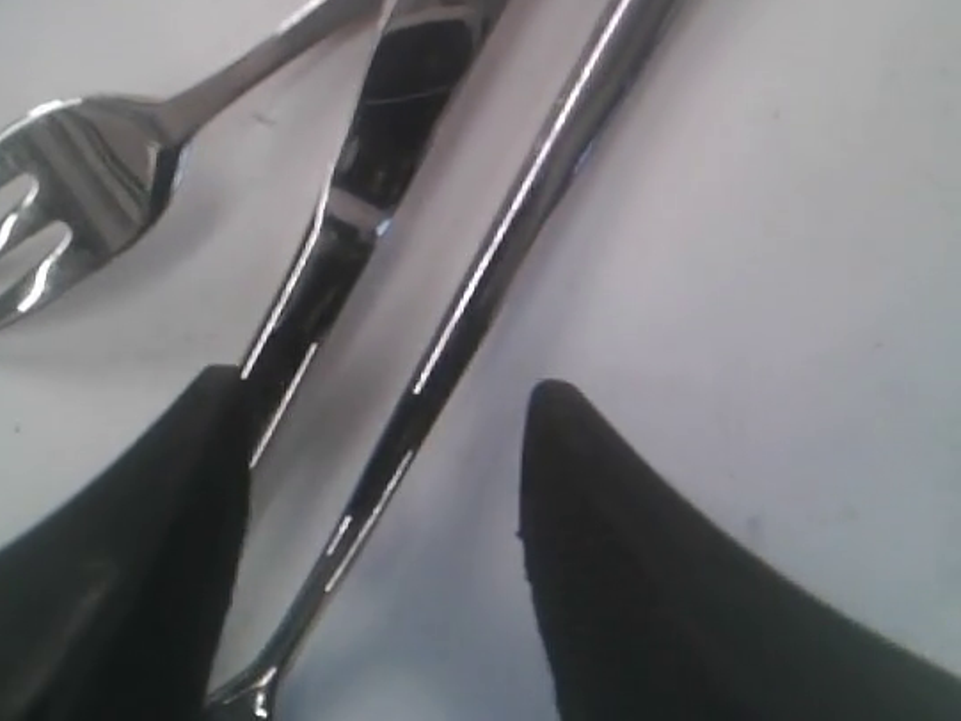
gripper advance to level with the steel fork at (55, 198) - 3.9 cm
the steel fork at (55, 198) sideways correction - left by 5.4 cm
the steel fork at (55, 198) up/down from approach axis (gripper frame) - up by 3.0 cm
